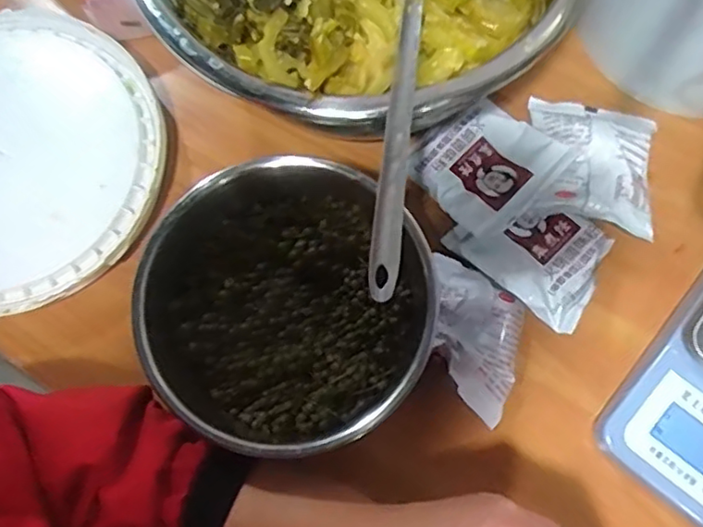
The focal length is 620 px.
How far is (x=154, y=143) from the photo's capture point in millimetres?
427

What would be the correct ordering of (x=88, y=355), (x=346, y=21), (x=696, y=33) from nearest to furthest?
(x=346, y=21) → (x=696, y=33) → (x=88, y=355)

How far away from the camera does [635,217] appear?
0.382 meters

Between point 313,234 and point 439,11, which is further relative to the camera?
point 313,234

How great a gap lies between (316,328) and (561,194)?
0.569 feet

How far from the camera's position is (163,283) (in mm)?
353

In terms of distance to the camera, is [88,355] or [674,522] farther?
[88,355]

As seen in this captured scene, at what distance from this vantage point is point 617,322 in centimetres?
39.4

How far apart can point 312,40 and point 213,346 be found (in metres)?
0.177

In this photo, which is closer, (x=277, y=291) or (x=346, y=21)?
(x=346, y=21)

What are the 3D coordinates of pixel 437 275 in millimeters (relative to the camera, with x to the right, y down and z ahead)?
(50, 7, 361)

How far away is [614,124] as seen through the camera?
1.329ft

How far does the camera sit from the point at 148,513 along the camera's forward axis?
309 millimetres

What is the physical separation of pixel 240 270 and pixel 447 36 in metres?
0.173

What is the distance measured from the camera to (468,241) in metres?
0.388

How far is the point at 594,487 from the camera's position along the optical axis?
0.373 meters

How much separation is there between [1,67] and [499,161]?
35.7 cm

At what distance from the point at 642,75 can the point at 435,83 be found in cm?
17.3

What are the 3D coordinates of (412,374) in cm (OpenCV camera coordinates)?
(3.0, 5.6, 30.9)

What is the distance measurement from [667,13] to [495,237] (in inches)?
6.33

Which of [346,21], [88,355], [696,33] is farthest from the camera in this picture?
[88,355]

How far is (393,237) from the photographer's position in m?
0.301

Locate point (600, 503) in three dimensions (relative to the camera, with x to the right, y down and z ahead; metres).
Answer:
(0.149, 0.144, 0.370)
